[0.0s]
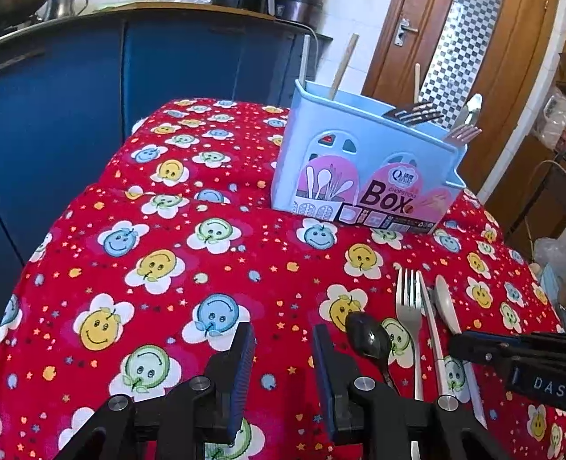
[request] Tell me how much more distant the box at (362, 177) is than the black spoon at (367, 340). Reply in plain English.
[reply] Roughly 6.3 cm.
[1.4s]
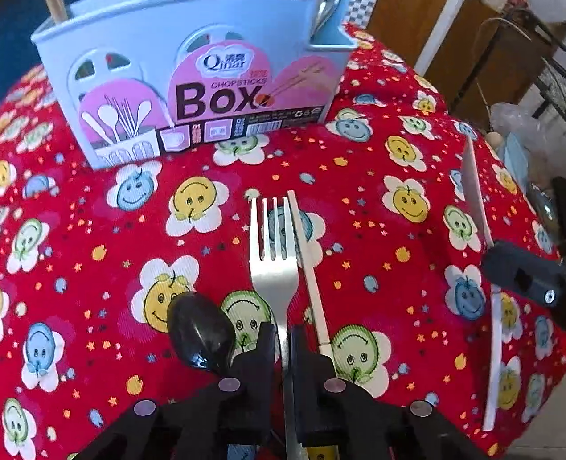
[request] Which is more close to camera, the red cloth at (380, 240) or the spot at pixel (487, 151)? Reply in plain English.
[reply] Should be the red cloth at (380, 240).
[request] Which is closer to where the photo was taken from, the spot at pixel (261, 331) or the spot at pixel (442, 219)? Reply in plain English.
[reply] Going with the spot at pixel (261, 331).
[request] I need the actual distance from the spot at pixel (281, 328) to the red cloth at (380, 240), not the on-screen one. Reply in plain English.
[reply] I'd say 7.8 cm.
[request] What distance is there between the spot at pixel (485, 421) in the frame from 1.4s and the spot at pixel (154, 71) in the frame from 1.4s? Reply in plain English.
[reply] Close to 27.2 cm.
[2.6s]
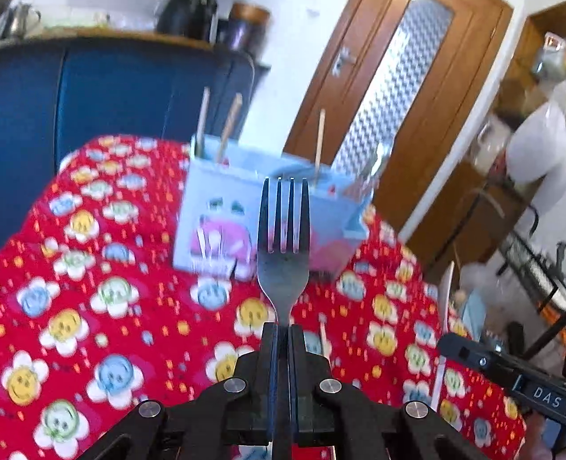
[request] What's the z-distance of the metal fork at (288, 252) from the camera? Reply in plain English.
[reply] It's about 14.1 cm away.
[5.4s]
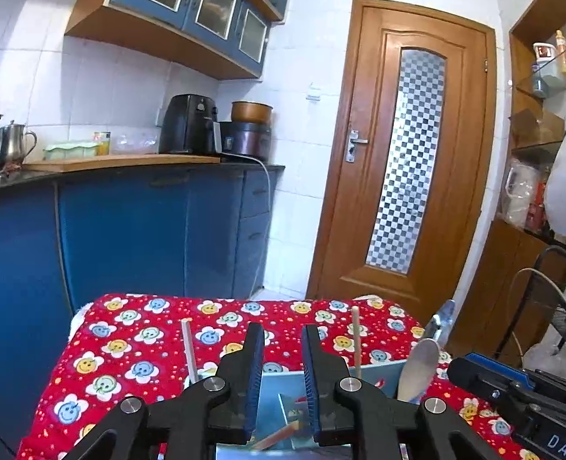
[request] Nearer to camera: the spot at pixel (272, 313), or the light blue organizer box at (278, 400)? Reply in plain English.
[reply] The light blue organizer box at (278, 400).
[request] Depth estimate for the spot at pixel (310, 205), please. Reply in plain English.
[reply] The camera is 156.1 cm from the spot at pixel (310, 205).
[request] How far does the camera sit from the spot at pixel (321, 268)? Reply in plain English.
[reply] About 160.3 cm from the camera.
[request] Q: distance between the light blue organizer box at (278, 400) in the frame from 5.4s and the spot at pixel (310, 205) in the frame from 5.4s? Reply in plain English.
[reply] The distance is about 142.0 cm.
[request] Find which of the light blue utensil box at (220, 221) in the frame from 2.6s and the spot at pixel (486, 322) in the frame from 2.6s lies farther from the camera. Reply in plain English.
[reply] The spot at pixel (486, 322) in the frame from 2.6s is the farther one.
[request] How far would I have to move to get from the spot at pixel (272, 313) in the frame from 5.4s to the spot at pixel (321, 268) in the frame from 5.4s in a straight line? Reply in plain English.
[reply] About 119.5 cm apart.
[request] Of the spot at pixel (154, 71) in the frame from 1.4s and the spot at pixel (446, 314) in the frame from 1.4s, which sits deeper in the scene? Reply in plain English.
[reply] I think the spot at pixel (446, 314) in the frame from 1.4s.
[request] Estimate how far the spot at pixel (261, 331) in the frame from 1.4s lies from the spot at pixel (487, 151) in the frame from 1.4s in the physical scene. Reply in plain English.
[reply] 30.4 cm or so.
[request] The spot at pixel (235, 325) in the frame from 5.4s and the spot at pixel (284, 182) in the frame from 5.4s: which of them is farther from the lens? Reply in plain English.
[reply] I think the spot at pixel (284, 182) in the frame from 5.4s.
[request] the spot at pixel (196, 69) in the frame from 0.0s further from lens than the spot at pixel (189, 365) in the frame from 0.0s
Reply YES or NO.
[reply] YES.
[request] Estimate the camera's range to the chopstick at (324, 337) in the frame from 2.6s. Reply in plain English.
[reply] Maybe 23.4 cm.
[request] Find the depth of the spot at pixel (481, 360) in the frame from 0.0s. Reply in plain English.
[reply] Somewhere near 13.4 cm.
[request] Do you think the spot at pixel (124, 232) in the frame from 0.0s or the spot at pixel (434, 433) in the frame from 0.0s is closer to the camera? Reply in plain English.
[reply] I'd say the spot at pixel (434, 433) in the frame from 0.0s.
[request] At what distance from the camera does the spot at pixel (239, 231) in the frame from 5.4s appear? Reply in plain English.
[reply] That's 129.8 cm.
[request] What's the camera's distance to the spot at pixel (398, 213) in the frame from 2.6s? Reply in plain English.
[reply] The spot at pixel (398, 213) in the frame from 2.6s sits about 159.5 cm away.
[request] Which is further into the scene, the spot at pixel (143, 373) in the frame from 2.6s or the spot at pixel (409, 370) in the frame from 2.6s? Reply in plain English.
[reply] The spot at pixel (409, 370) in the frame from 2.6s is farther.
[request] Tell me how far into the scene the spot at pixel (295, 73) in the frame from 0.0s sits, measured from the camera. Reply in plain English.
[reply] About 125.3 cm.
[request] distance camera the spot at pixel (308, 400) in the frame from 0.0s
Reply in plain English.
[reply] Somewhere near 12.8 cm.
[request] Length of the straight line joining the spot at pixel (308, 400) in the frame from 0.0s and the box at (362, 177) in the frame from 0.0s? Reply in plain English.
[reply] About 17.5 cm apart.
